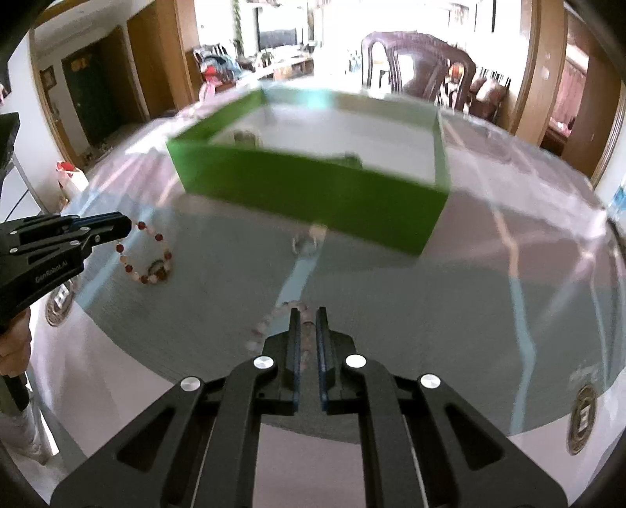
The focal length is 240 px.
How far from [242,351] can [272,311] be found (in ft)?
0.12

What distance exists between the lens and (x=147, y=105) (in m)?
2.76

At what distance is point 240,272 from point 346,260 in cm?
8.9

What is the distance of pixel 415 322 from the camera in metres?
0.16

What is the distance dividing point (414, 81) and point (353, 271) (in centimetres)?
91.0

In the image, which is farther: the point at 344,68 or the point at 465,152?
the point at 344,68

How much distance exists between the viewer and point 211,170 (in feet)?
0.71

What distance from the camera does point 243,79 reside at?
236.2cm

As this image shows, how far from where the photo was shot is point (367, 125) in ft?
1.01

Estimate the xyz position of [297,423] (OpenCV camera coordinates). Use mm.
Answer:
(-7, 105, 124)

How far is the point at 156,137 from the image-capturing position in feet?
1.33

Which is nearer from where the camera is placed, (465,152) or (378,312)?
(378,312)

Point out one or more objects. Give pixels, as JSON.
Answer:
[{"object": "pale pink bead bracelet", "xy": [266, 322]}, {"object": "small ring", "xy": [308, 240]}]

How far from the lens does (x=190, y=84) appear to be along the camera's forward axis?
226.0 centimetres

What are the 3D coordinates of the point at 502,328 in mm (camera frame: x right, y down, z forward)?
(164, 63, 149)

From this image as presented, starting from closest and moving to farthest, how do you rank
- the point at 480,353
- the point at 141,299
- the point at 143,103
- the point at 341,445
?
1. the point at 341,445
2. the point at 480,353
3. the point at 141,299
4. the point at 143,103

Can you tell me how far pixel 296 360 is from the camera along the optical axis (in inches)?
3.23

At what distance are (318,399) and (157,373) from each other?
12.0 centimetres
